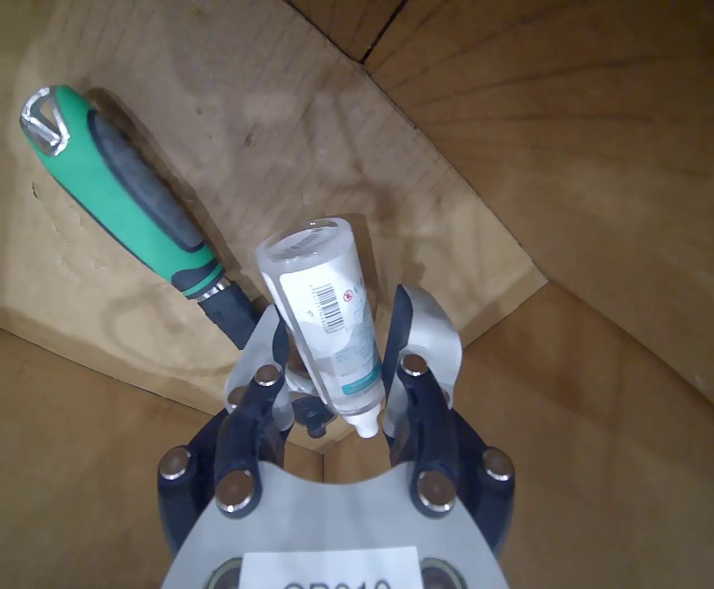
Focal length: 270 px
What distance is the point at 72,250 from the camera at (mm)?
143mm
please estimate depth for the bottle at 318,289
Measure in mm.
103mm
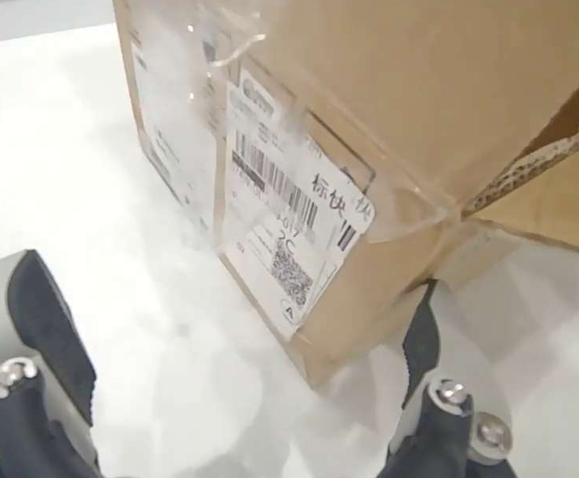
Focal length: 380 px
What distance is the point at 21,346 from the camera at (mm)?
76mm
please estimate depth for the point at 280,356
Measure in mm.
231mm
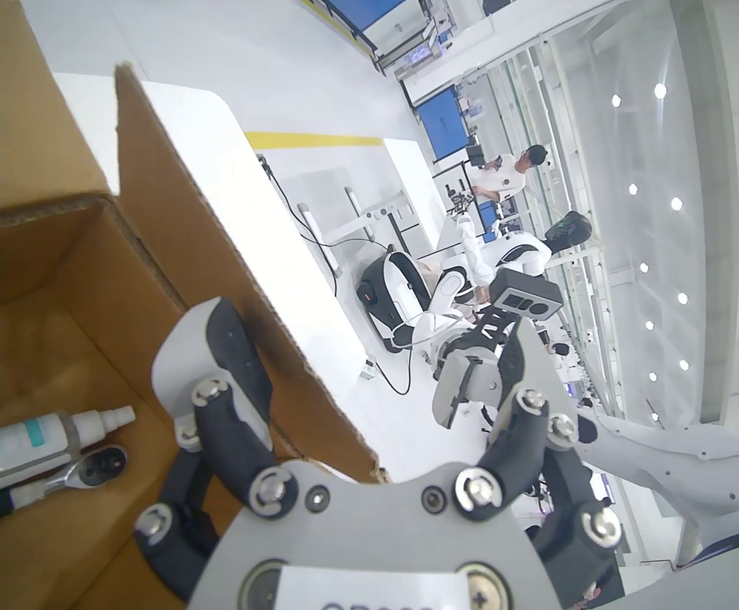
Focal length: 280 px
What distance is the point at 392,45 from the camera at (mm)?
4713mm
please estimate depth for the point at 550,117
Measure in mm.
6280mm
